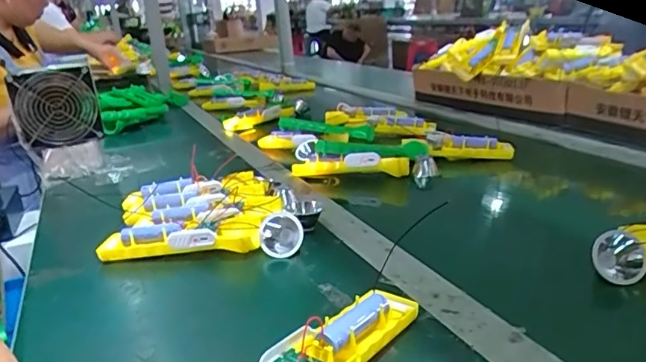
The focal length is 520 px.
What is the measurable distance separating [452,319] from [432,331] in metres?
0.023

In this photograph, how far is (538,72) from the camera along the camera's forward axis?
0.914 metres

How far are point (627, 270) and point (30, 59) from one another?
1.544 m

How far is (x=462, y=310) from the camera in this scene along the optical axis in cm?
40.0

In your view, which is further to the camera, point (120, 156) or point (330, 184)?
point (120, 156)

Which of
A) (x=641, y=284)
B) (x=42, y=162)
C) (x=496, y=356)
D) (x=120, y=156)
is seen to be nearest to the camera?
(x=496, y=356)

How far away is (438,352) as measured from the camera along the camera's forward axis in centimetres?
36.2

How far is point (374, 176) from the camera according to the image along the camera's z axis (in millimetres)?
705

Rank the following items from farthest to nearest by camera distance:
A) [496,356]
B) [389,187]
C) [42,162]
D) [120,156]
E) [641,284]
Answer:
[120,156], [42,162], [389,187], [641,284], [496,356]

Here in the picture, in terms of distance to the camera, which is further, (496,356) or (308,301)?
(308,301)

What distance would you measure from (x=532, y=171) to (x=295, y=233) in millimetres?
576

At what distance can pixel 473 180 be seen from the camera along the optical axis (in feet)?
2.501

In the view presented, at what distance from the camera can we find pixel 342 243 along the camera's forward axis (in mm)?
524

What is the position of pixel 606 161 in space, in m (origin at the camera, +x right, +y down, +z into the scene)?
(0.453, -0.032, 0.824)

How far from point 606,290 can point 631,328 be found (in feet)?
0.176

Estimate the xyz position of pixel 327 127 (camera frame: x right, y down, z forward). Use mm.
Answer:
(7, -88, 851)

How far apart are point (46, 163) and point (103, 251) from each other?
368 millimetres

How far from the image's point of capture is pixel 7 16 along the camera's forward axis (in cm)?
139.9

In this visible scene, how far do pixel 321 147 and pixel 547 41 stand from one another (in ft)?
1.880

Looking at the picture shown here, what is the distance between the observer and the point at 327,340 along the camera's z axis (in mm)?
333

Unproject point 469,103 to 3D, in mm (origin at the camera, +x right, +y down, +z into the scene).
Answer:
(297, -158, 1044)

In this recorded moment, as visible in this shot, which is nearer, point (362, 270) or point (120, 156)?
point (362, 270)

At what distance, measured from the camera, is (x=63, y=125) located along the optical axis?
0.814m
